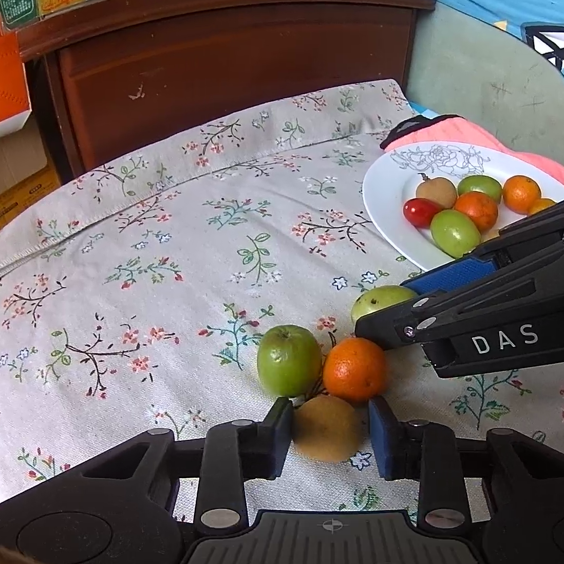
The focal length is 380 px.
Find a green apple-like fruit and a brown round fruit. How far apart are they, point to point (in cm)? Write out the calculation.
Green apple-like fruit: at (289, 360), depth ≈ 15.4 cm
Brown round fruit: at (328, 430), depth ≈ 14.0 cm
Offset in the image plane ≈ 3.0 cm
Depth offset = 15.4 - 14.0 = 1.4 cm
Distance = √(offset in the image plane² + depth offset²) = √(3.0² + 1.4²) = 3.3 cm
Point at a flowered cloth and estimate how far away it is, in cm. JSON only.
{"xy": [138, 246], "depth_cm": 24.1}
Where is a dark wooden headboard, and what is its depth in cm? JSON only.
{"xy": [230, 62], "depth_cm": 30.2}
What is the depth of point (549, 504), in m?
0.06
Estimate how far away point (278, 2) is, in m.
0.27
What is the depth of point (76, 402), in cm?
16.1
